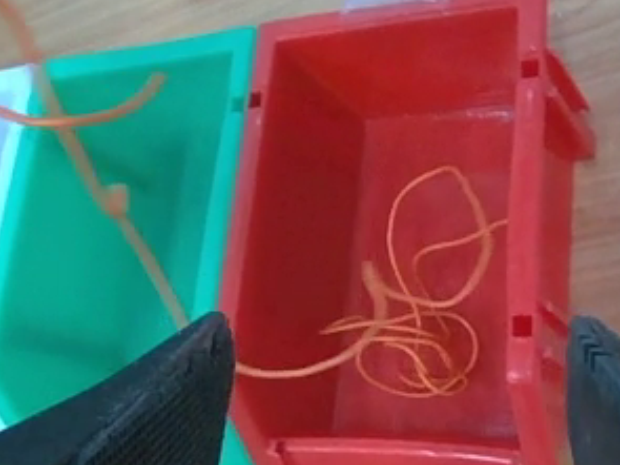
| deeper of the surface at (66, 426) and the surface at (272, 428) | the surface at (272, 428) |
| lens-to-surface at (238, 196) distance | 14 in |
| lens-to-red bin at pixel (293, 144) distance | 14 in |
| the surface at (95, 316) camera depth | 17 in |
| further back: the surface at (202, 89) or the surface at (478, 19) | the surface at (202, 89) |
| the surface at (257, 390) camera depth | 13 in |
